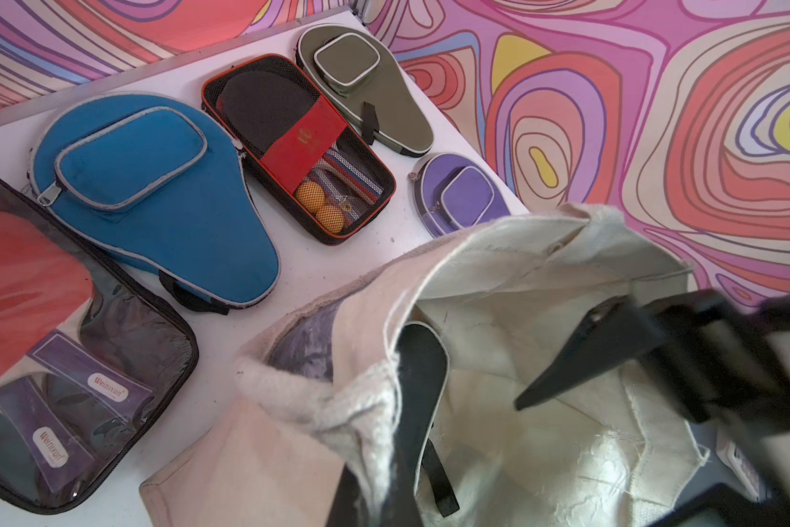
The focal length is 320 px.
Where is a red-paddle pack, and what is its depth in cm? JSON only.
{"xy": [55, 356], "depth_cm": 28.4}
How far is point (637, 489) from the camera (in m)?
0.24
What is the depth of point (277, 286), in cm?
41.1
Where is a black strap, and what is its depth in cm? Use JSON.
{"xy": [184, 297], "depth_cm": 35.4}
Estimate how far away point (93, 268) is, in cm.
32.0
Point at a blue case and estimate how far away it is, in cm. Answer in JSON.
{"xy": [137, 170], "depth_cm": 35.3}
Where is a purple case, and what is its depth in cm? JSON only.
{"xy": [458, 198], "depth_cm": 55.4}
